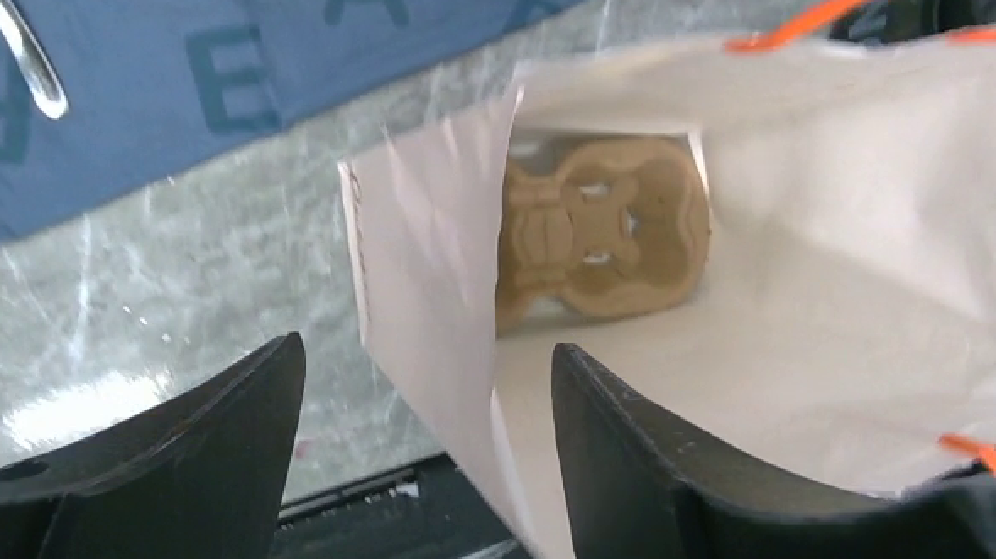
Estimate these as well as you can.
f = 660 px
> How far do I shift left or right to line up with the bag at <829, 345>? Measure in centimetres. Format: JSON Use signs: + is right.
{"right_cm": 17.2}
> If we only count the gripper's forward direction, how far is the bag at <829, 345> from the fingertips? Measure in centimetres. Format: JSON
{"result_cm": 8.2}
